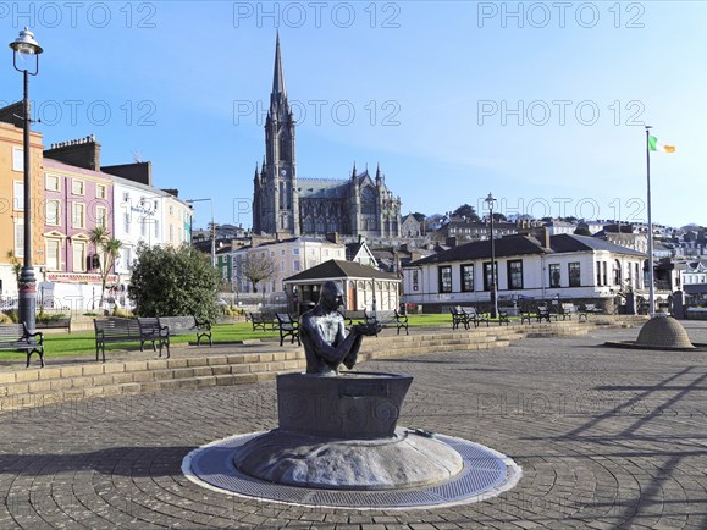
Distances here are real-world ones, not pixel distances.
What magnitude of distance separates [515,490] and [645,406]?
18.3 feet

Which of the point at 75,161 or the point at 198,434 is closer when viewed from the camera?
the point at 198,434

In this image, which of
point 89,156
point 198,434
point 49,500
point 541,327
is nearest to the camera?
point 49,500

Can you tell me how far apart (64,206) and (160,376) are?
1532 inches

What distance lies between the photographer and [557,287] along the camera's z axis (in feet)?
164

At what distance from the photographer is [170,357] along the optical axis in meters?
14.7

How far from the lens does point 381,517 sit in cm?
493

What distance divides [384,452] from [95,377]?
301 inches

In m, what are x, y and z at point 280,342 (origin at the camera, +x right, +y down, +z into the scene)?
(-2.24, 2.37, 18.87)

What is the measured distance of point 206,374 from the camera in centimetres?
1325

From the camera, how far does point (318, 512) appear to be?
502 centimetres

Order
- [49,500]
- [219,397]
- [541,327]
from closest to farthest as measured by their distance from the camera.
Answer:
1. [49,500]
2. [219,397]
3. [541,327]

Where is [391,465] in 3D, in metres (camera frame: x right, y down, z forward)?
(0.35, 1.88, 5.77)

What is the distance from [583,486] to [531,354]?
1409cm

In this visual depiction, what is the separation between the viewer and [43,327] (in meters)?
26.3

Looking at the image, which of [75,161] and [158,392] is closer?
[158,392]

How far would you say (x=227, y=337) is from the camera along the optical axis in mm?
21621

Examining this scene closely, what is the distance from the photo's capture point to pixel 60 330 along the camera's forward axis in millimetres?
26160

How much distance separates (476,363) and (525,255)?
3661 cm

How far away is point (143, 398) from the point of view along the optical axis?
11.2 metres

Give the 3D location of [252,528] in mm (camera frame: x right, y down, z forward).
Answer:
(-760, 1975, 4640)

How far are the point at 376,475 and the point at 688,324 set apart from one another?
125 ft
